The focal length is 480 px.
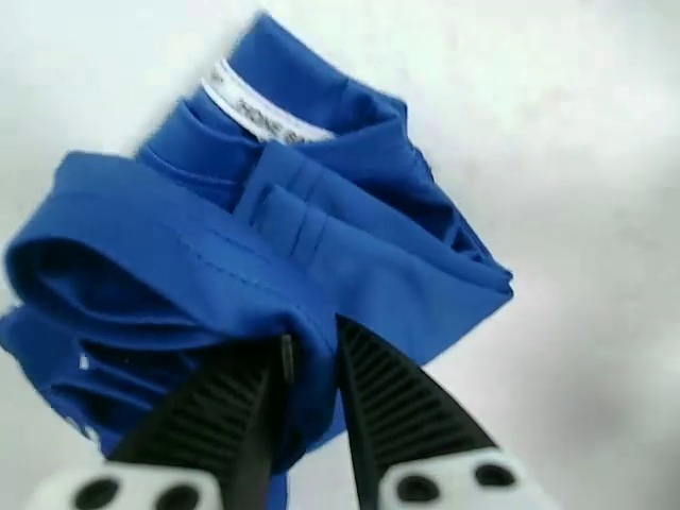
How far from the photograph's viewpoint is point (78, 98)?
0.555 ft

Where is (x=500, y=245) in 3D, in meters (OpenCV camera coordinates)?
(0.061, -0.003, 0.182)

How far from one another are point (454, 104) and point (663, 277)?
0.10 meters

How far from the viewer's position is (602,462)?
0.21m

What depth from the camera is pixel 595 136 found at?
6.61 inches

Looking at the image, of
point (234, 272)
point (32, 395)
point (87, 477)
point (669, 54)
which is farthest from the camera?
point (32, 395)

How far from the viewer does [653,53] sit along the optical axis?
15.8 centimetres

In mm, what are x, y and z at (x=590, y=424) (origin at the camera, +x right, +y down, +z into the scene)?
(106, 72, 204)

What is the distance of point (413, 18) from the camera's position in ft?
0.52

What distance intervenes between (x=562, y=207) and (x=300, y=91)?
103mm

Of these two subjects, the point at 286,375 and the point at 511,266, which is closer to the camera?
the point at 286,375

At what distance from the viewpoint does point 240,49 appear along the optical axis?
0.517ft

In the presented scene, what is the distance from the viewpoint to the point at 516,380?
19.9 cm

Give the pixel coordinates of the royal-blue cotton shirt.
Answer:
(352, 243)

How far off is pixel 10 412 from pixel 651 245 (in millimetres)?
274

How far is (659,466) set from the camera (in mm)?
209

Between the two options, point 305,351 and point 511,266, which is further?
point 511,266

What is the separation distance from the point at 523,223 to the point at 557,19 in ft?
0.23
